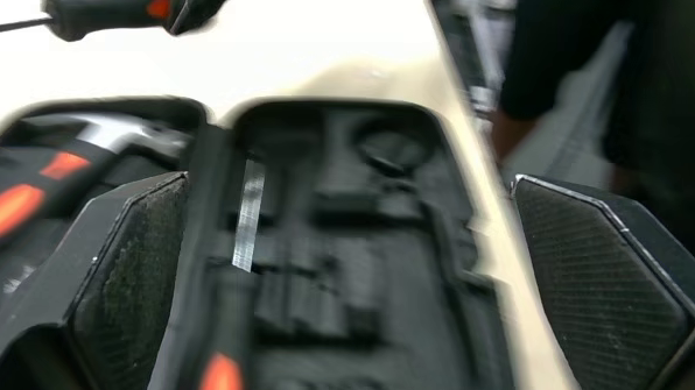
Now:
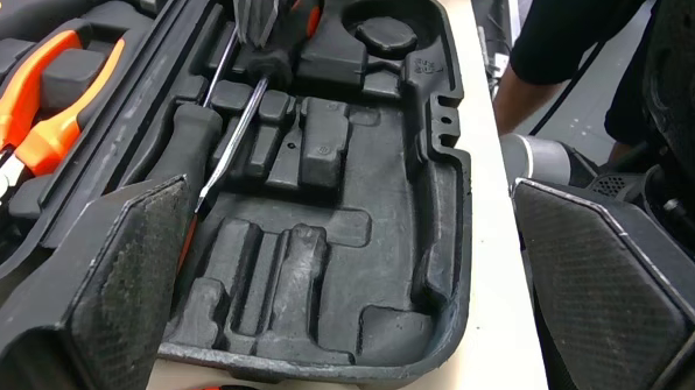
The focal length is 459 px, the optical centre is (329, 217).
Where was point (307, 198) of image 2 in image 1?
[349, 341]
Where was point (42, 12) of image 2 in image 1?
[70, 185]
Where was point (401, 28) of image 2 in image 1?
[404, 142]
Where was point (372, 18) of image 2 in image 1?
[374, 134]
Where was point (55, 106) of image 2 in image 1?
hidden
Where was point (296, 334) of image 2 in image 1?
out of view
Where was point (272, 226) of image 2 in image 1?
[321, 377]
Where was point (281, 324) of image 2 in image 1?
out of view
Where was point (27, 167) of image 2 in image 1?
hidden
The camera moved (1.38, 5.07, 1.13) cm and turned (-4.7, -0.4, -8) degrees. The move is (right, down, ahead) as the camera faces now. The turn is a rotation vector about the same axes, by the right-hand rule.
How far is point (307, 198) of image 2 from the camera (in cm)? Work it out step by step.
Match in image 1: (349, 341)
Lens distortion: small
Without the rotation = (349, 341) rotated by (4.7, 0.4, 8) degrees = (337, 303)
Shift in y = 303 - 198 = 105 px
Pixels from centre = 303 - 217 = 86 px
Depth = (focal length × move down - pixels from centre × move ahead) / shift = (459 × 5.07 - 86 × 1.13) / 105 = (2327.13 - 97.18) / 105 = 2229.95 / 105 = 21.2 cm
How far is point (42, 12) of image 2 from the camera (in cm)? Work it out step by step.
Match in image 1: (70, 185)
Lens distortion: small
Without the rotation = (70, 185) rotated by (4.7, 0.4, 8) degrees = (81, 111)
Shift in y = 111 - 12 = 99 px
Pixels from centre = 111 - 217 = -106 px
Depth = (focal length × move down - pixels from centre × move ahead) / shift = (459 × 5.07 - (-106) × 1.13) / 99 = (2327.13 - (-119.78)) / 99 = 2446.91 / 99 = 24.7 cm
